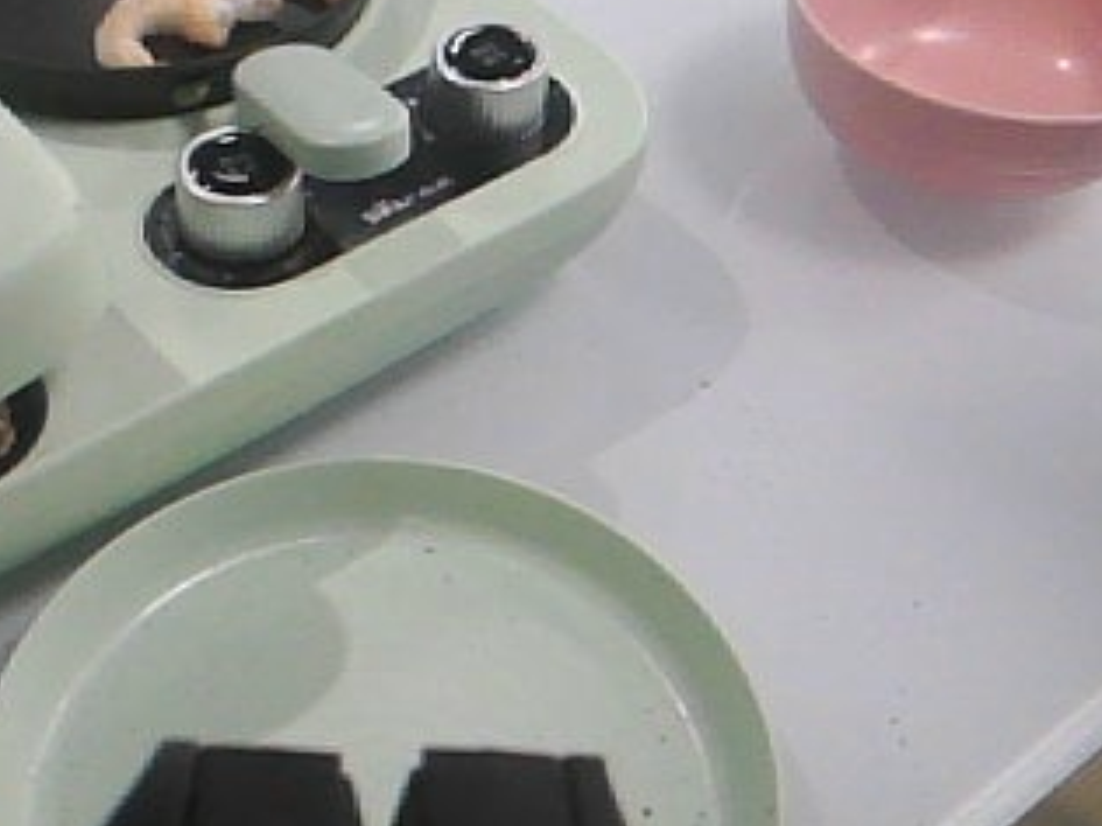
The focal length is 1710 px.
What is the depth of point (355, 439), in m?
0.487
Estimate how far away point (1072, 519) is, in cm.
47.6
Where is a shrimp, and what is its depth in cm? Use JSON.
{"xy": [166, 8], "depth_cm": 51.6}
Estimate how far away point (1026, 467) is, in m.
0.488
